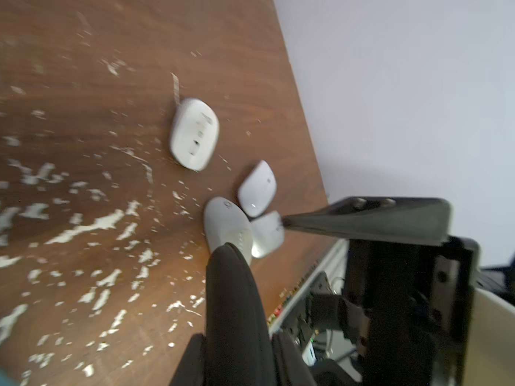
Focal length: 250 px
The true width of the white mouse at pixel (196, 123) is 6 cm.
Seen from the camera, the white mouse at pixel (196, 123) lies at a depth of 32 cm.
